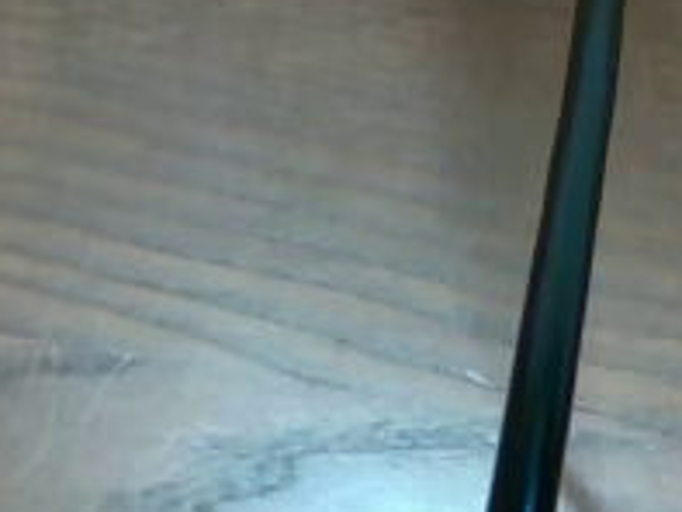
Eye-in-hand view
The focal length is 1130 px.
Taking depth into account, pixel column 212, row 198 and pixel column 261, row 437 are 5.1 cm apart.
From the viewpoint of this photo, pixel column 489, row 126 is 22.6 cm away.
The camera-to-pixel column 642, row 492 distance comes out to 23.1 cm.
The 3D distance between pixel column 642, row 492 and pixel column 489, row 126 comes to 8.3 cm.
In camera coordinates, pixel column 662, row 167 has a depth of 22.4 cm.
